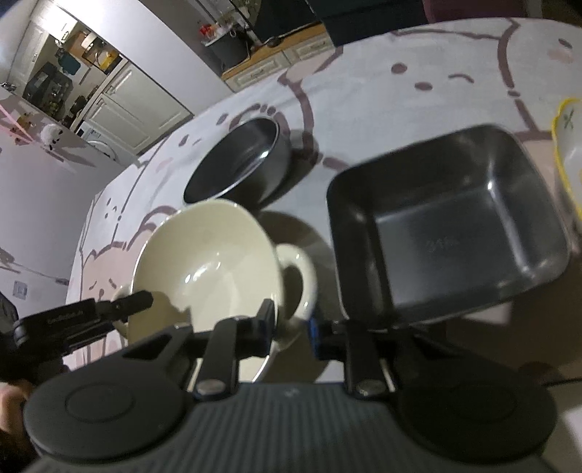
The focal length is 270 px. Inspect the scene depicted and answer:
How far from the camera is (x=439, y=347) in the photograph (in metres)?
0.067

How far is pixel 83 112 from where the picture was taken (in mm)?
1757

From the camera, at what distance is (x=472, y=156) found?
0.147 m

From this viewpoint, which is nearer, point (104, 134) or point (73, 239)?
point (73, 239)

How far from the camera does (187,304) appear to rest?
0.223 m

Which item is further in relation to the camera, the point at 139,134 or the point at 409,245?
the point at 139,134

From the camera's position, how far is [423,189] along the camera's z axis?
0.577 feet

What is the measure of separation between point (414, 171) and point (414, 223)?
3.8cm

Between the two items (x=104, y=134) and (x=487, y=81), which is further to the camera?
(x=104, y=134)

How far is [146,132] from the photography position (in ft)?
7.117

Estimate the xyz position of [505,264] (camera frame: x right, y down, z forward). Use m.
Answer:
(0.141, 0.011, 0.136)

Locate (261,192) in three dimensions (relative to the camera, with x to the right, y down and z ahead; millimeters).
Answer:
(-26, -49, 238)

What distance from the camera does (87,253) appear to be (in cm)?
50.0

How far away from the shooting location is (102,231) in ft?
1.595

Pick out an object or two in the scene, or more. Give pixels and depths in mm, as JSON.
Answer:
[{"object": "square steel dish", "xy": [447, 222], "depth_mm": 167}]

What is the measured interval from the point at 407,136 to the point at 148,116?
2519mm

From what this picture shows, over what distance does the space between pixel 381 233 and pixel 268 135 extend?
14.9cm

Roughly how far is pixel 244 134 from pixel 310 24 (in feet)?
5.963
